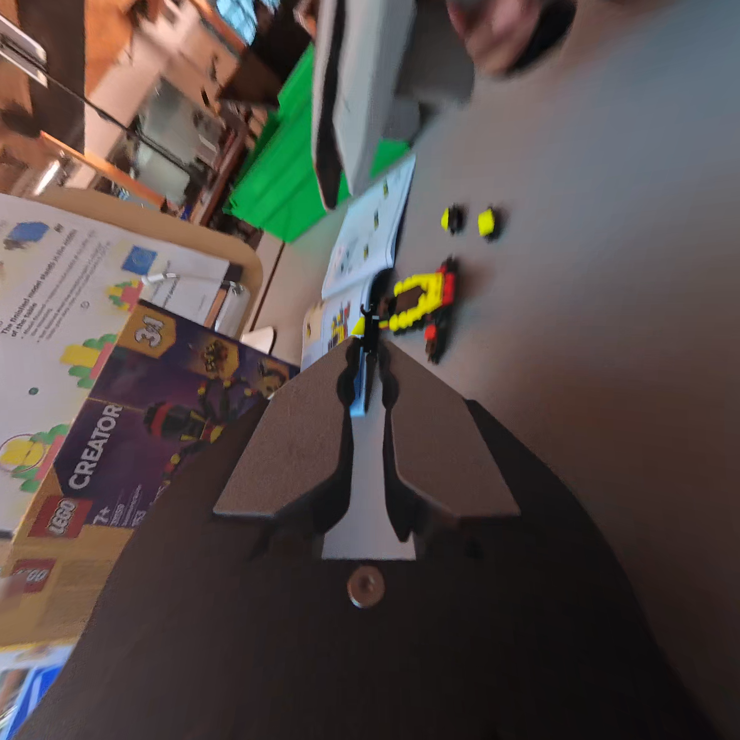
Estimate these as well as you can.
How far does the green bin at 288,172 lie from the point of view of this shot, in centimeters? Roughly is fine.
37 cm
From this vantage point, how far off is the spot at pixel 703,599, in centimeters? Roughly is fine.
8 cm
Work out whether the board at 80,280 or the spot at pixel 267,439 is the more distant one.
the board at 80,280
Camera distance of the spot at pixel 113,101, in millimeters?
4890 mm
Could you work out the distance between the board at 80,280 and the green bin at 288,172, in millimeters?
244 mm
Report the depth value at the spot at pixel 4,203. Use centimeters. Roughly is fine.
30 cm
